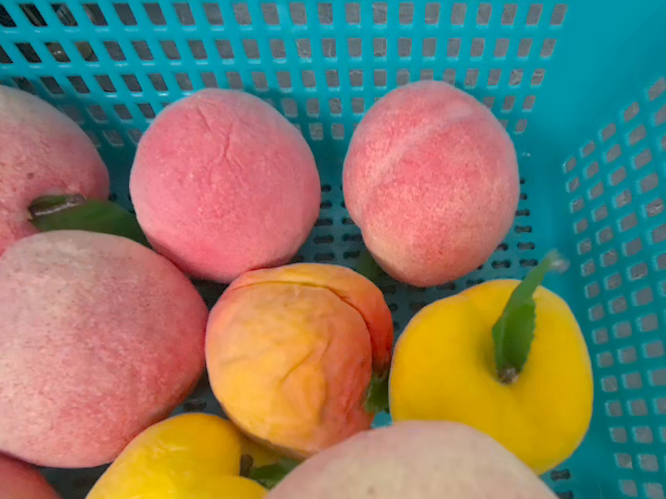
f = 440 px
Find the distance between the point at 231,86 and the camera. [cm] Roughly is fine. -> 21 centimeters
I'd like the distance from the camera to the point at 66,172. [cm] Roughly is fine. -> 19 centimeters
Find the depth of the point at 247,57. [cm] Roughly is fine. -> 20 centimeters
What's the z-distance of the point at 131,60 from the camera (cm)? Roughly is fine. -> 21 centimeters
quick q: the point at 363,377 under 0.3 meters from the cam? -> yes
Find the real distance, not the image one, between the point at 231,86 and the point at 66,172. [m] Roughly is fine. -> 0.07 meters
